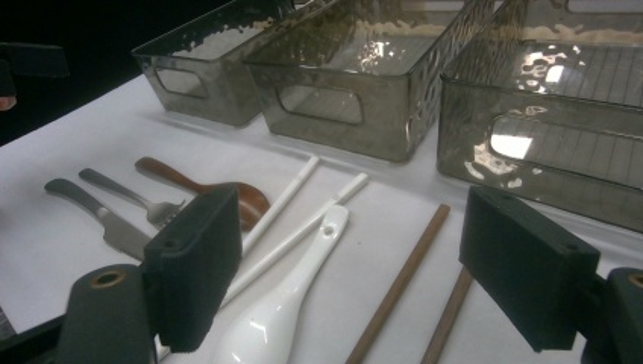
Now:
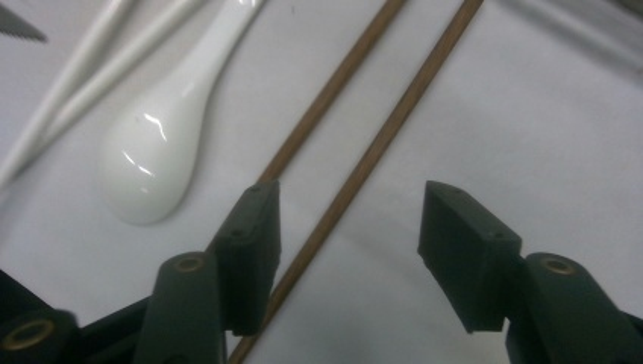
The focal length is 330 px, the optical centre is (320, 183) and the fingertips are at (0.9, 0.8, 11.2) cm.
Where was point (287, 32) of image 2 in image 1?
[356, 257]
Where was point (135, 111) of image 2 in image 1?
[246, 318]
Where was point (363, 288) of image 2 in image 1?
out of view
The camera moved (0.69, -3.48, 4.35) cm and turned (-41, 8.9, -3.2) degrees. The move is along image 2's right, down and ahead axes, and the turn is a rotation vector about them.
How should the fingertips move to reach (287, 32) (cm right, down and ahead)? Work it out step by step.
Same point in image 1: (356, 257)
Lens distortion: small
Corrected for the turn = (356, 257) rotated by (41, -8.9, 3.2) degrees = (306, 5)
Disparity in y = 5 - 32 = -27 px
Pixels from centre = 5 - 183 = -178 px
Depth = (focal length * move down - pixels from centre * move ahead) / disparity = (330 * (-3.48) - (-178) * 4.35) / (-27) = (-1148.4 - (-774.3)) / (-27) = -374.1 / (-27) = 13.9 cm
Right of the camera = (x - centre x) * depth / focal length = (287 - 320) * 13.9 / 330 = -1.4 cm
Down from the camera = (y - centre y) * depth / focal length = (32 - 183) * 13.9 / 330 = -6.4 cm
Offset = (right, down, depth) - fingertips = (-1.4, -6.4, 13.9) - (0.9, 0.8, 11.2) = (-2.3, -7.2, 2.7) cm
Between the fingers? no
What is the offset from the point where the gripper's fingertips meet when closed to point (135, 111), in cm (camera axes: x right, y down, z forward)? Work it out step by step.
Same point in image 1: (246, 318)
Lens distortion: small
Corrected for the turn = (246, 318) rotated by (41, -8.9, 3.2) degrees = (189, 65)
Disparity in x = 189 - 135 = 54 px
Pixels from centre = 189 - 320 = -131 px
Depth = (focal length * move right - pixels from centre * move ahead) / disparity = (330 * 0.69 - (-131) * 4.35) / 54 = (227.7 - (-569.85)) / 54 = 797.55 / 54 = 14.8 cm
Right of the camera = (x - centre x) * depth / focal length = (135 - 320) * 14.8 / 330 = -8.3 cm
Down from the camera = (y - centre y) * depth / focal length = (111 - 183) * 14.8 / 330 = -3.2 cm
Offset = (right, down, depth) - fingertips = (-8.3, -3.2, 14.8) - (0.9, 0.8, 11.2) = (-9.2, -4.0, 3.6) cm
Between the fingers? no
